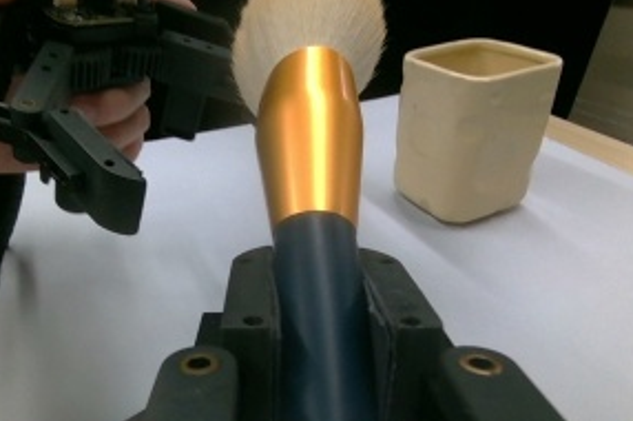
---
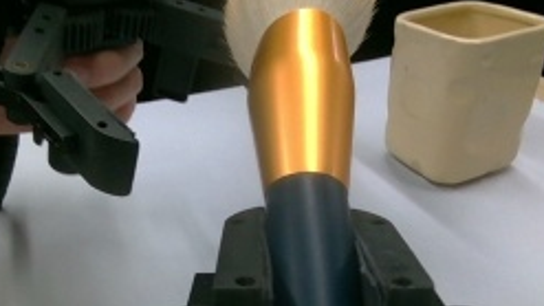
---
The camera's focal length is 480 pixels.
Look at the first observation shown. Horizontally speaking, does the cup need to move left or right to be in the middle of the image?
Left
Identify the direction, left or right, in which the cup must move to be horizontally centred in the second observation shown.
Left
